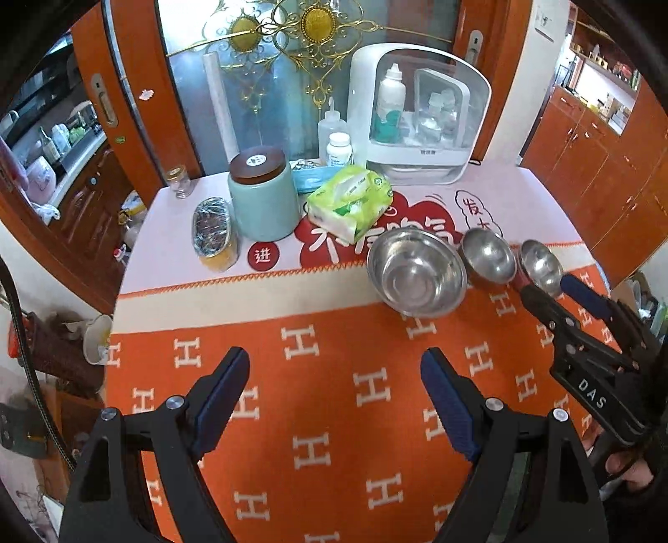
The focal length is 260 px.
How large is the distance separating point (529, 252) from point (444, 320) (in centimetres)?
22.1

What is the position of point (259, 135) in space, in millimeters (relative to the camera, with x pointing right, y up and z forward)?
(-172, 348, 516)

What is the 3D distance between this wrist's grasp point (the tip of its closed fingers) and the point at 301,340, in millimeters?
224

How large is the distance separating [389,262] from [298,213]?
0.584 ft

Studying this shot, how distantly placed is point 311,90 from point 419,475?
0.699 metres

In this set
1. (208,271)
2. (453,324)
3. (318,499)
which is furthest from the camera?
(208,271)

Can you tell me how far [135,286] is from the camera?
0.380 metres

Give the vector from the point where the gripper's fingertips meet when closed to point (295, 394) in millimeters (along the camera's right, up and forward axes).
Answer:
(-47, -110, 178)

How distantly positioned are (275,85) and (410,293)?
0.498 m

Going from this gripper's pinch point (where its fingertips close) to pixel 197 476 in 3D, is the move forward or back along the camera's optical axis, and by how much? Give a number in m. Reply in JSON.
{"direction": "back", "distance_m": 0.085}

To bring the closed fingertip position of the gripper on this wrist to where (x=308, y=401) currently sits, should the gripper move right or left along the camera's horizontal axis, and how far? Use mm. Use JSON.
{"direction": "left", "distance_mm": 30}

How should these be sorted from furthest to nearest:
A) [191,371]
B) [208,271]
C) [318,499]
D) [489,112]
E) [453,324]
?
1. [489,112]
2. [208,271]
3. [453,324]
4. [191,371]
5. [318,499]

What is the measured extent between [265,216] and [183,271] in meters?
0.180

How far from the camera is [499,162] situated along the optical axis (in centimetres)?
61.4

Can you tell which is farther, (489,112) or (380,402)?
(489,112)

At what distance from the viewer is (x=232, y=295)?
37.7 cm

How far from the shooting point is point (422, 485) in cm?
24.4

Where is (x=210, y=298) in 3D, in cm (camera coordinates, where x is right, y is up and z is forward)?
(-19.2, -2.4, 37.3)

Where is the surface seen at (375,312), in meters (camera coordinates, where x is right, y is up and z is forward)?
(0.063, -0.043, 0.368)

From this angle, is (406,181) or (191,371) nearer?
(191,371)

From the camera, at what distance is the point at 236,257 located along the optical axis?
0.406 m

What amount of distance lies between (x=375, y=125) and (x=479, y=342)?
1.361 feet

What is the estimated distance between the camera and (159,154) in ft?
1.486

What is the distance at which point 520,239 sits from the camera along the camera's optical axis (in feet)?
1.492

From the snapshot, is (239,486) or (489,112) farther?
(489,112)

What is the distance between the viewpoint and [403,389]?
1.029ft

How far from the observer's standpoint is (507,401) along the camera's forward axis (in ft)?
0.968
